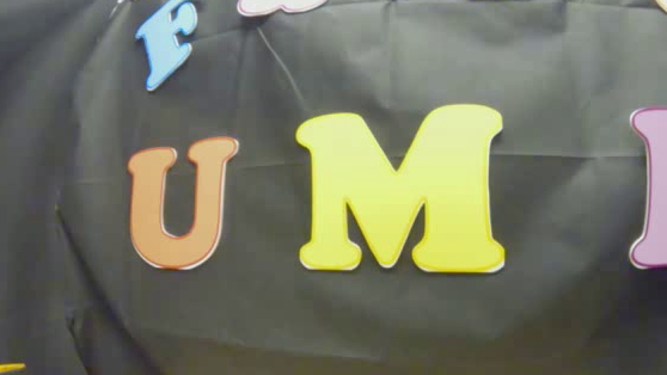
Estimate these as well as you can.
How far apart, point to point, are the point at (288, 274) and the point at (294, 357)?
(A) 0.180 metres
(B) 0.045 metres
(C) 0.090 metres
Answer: (A) 0.180 metres
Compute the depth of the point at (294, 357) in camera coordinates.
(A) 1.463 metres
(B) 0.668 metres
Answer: (B) 0.668 metres
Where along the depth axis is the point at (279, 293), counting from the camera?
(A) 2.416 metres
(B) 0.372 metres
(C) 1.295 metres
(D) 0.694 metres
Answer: (D) 0.694 metres
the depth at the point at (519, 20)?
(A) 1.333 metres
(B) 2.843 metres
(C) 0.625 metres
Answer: (C) 0.625 metres
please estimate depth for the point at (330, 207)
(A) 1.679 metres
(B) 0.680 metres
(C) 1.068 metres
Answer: (B) 0.680 metres
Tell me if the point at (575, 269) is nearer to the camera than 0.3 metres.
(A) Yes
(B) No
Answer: (B) No
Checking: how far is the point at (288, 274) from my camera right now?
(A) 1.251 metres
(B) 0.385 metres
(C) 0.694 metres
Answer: (C) 0.694 metres
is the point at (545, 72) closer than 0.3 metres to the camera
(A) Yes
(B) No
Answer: (B) No
